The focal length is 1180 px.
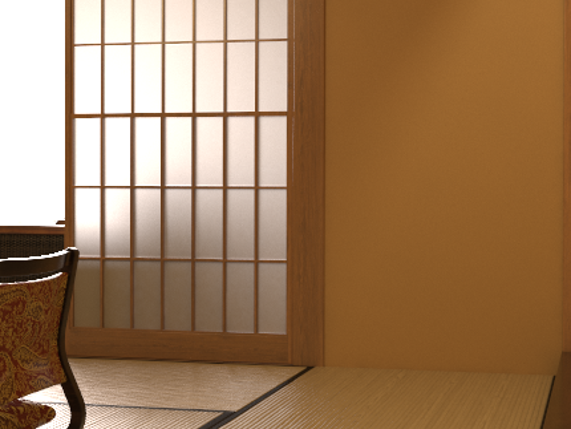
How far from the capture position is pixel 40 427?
3517 millimetres

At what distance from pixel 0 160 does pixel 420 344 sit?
32.4 feet

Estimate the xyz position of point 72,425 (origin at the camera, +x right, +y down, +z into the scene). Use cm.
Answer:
(-57, 57, 321)

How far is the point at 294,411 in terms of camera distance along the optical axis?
374 centimetres

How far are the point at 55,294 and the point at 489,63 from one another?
207cm

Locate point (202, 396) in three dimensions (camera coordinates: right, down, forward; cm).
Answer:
(-28, 61, 400)

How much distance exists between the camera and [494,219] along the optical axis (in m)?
4.46

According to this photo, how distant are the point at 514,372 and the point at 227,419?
134 centimetres

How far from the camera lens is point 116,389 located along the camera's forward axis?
13.6 feet

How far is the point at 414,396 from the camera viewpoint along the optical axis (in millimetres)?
3999

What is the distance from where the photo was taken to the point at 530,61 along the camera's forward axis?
4406mm

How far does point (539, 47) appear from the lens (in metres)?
4.40

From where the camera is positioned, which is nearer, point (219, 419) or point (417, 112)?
point (219, 419)

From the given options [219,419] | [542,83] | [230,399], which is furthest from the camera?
[542,83]

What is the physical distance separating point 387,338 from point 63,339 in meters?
1.69

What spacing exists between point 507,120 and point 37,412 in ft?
6.99

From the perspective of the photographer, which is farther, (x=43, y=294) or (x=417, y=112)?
(x=417, y=112)

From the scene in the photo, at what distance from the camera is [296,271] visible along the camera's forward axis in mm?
4658

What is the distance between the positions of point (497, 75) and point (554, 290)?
0.84 m

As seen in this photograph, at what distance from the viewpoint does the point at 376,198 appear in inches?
180

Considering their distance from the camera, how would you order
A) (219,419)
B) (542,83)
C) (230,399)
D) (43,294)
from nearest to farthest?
1. (43,294)
2. (219,419)
3. (230,399)
4. (542,83)

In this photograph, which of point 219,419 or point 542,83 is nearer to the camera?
point 219,419

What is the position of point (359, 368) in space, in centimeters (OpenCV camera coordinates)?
(29, 60, 459)
